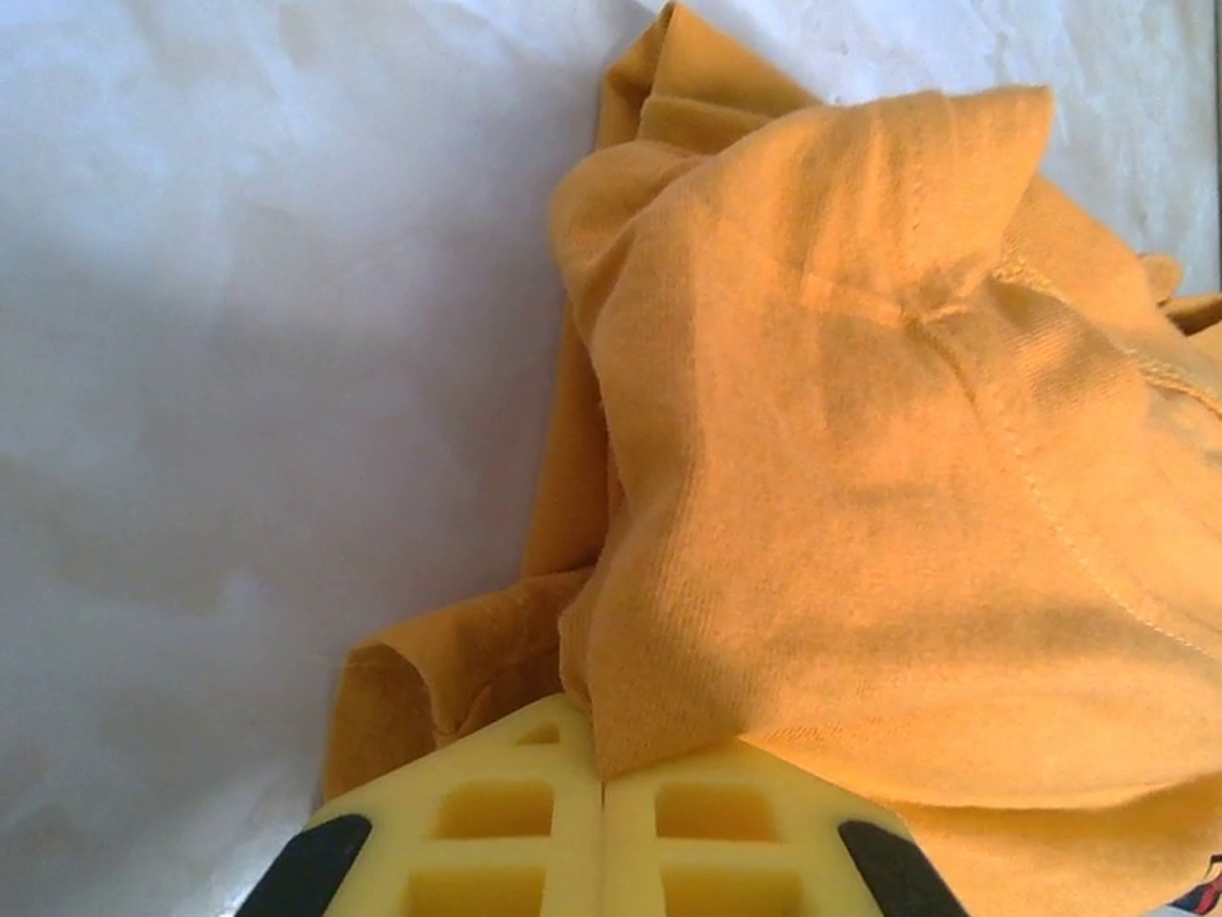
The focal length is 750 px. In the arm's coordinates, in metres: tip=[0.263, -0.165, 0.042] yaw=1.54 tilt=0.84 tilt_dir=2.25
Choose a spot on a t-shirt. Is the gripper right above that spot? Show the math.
T-shirt: pixel (860, 478)
Going straight down, the gripper lands at: (528, 710)
Gap right in the image ≈ 0.019 m
Gap up in the image ≈ 0.033 m
Image right, in the arm's axes = (cos(yaw), sin(yaw)) = (cos(1.54), sin(1.54)) = (0.031, 1.000)
Image up, in the arm's axes = (-sin(yaw), cos(yaw)) = (-1.000, 0.031)
Move = gap right × image right + gap up × image up = 0.019 × (0.031, 1.000) + 0.033 × (-1.000, 0.031) = (-0.032, 0.020) m
Target = tip + move = (0.263, -0.165) + (-0.032, 0.020) = (0.231, -0.145) m
Length of the move = √((-0.032)² + 0.020²) = 0.038 m
Lined up (within 0.02 m)? 0.038 ≥ 0.02, so no
